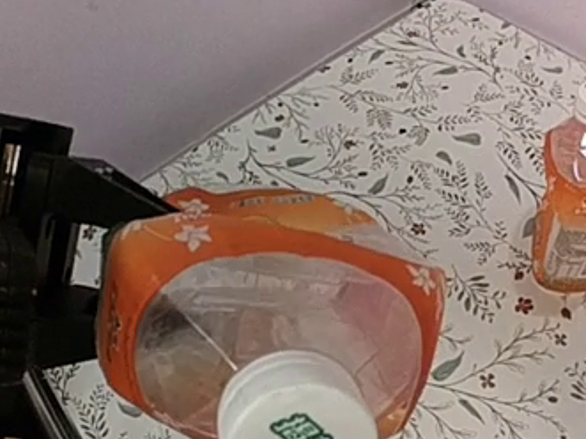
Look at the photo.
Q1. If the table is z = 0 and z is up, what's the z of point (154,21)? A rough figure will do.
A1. Around 6 inches

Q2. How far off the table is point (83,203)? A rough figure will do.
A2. Around 13 inches

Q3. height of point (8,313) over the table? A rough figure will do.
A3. Around 14 inches

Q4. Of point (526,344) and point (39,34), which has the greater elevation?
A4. Point (39,34)

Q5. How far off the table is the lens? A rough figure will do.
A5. Around 19 inches

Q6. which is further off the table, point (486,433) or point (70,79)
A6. Point (70,79)

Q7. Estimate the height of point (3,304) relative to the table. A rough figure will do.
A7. Around 14 inches

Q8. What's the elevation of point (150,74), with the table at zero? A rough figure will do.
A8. Around 3 inches

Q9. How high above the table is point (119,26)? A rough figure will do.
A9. Around 6 inches

